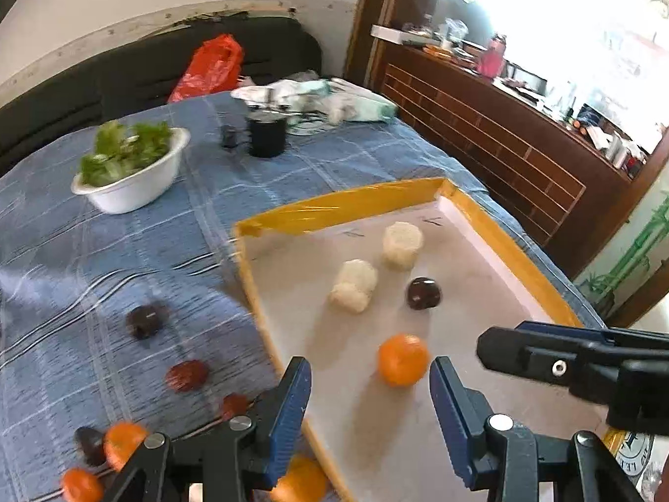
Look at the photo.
(1) If the arm adds an item to the left end of the row formed by the black cup at (x=267, y=135) and the orange at (x=403, y=360), which one does it go next to, the black cup at (x=267, y=135) or the orange at (x=403, y=360)?
Solution: The black cup
(2) If the black cup at (x=267, y=135) were slid straight toward the orange at (x=403, y=360), would it move right or left across the image?
Solution: Right
(3) To drag a selection box from the center of the dark plum at (x=423, y=293) to the center of the black cup at (x=267, y=135) in top-origin pixel coordinates, would the y displacement be negative or positive?
Solution: Negative
